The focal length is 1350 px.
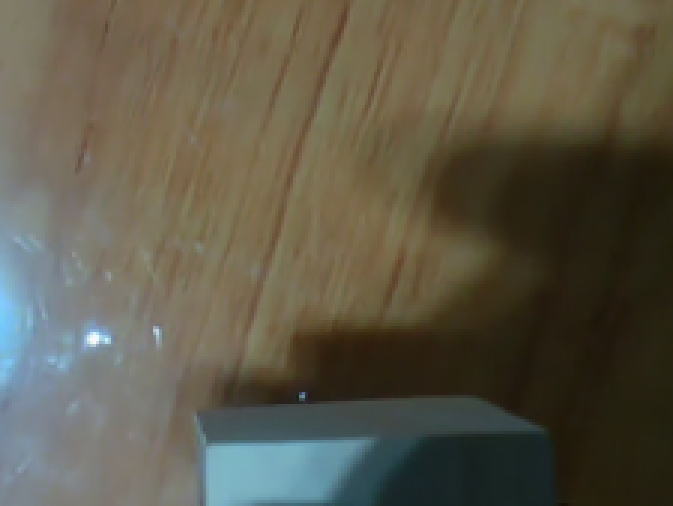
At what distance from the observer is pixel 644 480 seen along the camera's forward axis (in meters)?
0.409

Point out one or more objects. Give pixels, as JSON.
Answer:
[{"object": "held block", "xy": [378, 492]}]

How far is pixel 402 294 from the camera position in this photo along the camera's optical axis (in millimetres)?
399

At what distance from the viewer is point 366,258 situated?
39.8 centimetres

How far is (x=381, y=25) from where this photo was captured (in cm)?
39.9

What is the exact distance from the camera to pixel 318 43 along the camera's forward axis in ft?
1.299

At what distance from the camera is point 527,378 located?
1.327 ft

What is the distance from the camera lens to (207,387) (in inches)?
15.37

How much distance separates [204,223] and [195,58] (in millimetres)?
48

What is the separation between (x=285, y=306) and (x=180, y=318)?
0.100 ft

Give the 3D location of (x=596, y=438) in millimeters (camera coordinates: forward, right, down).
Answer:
(407, 74, 53)

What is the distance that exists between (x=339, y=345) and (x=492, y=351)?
0.145 feet

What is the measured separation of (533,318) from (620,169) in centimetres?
5.0

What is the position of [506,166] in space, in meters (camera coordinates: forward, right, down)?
(0.404, 0.049, -0.025)

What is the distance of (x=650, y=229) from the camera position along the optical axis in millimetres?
410
